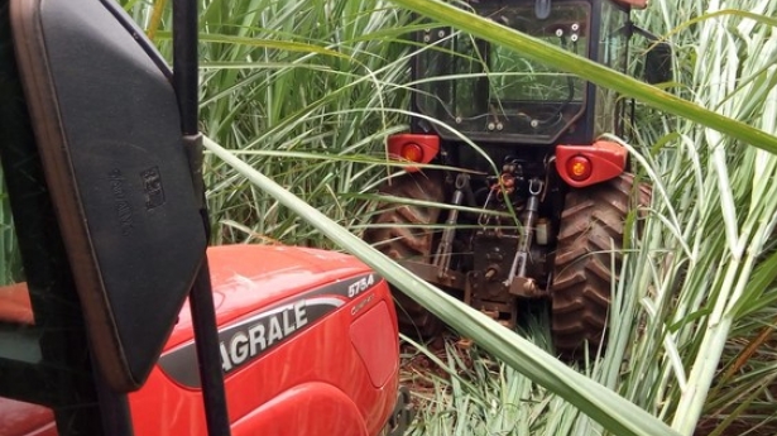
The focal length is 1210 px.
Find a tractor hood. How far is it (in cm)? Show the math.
Pixel: (268, 281)
Edges: (182, 308), (361, 263)
Size in pixels = √((361 − 182)² + (308 − 263)²) = 185 px
Physical size ≈ 60.7 cm
Distance from the camera = focal length × physical size / size in pixels = 1210 × 60.7 / 185 = 397.0 cm
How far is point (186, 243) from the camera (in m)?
3.055
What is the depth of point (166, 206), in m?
3.028
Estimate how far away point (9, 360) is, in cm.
310.3
